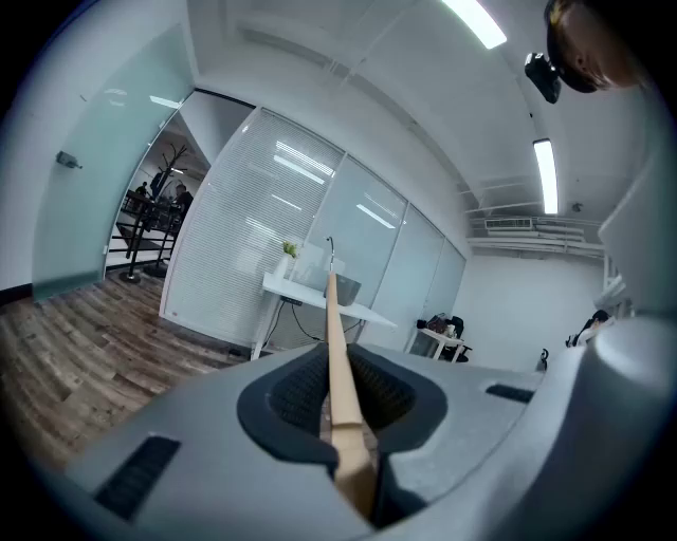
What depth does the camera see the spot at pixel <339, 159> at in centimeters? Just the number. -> 163
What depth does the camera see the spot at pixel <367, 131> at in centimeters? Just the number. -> 174
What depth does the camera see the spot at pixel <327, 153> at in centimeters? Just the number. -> 157
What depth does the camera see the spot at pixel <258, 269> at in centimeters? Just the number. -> 140
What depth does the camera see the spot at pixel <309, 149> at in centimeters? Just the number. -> 149
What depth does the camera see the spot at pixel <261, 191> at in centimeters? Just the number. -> 134
